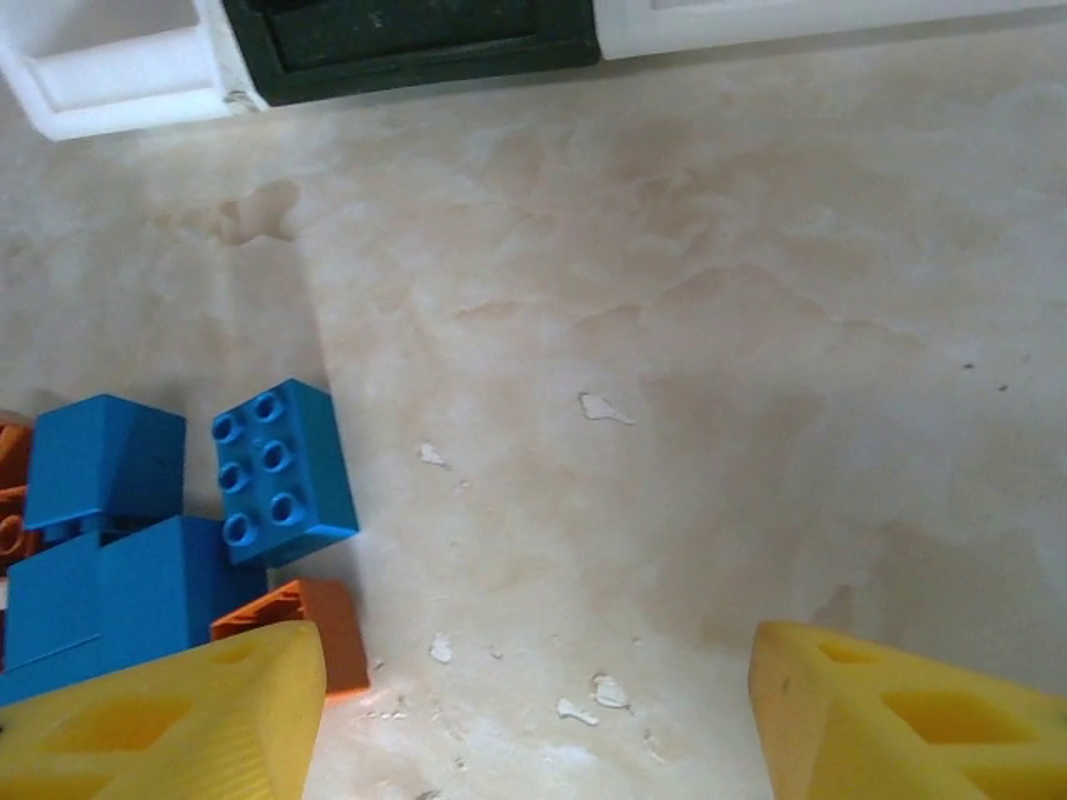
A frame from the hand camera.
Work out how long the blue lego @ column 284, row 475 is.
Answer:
2.0 in
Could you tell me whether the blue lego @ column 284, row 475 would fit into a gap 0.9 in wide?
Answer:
nope
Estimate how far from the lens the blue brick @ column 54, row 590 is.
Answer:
7.5 in
